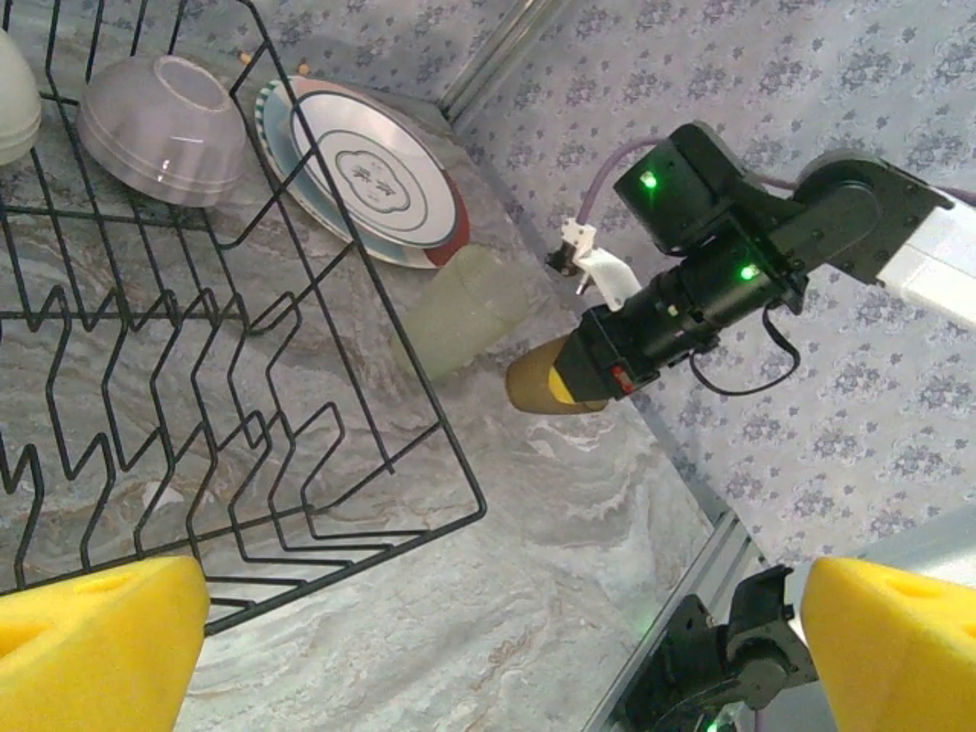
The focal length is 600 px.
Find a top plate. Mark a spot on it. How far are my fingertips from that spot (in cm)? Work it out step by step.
Where the fingertips would meet: at (503, 592), depth ≈ 9.3 cm
Top plate: at (391, 183), depth ≈ 64.6 cm
Ahead = object depth − fingertip depth = 64.6 − 9.3 = 55.3 cm
Right of the fingertips ≈ -11.4 cm
Down from the fingertips ≈ -23.3 cm
Distance = √(ahead² + right² + down²) = √(55.3² + (-11.4)² + (-23.3)²) = 61.1 cm
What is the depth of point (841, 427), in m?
0.735
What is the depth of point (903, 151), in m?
0.649
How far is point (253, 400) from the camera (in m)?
0.425
